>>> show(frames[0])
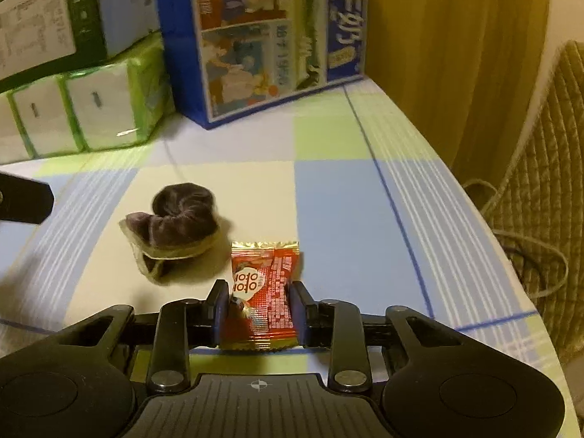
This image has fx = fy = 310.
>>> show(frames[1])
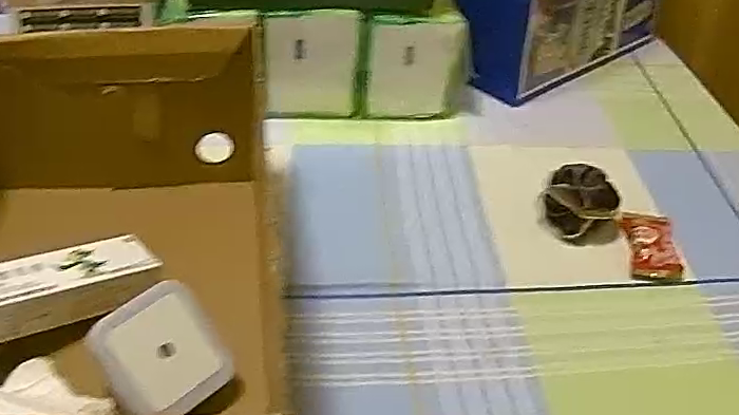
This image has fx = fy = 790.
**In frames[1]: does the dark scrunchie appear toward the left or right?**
Right.

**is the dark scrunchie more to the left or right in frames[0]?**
Left.

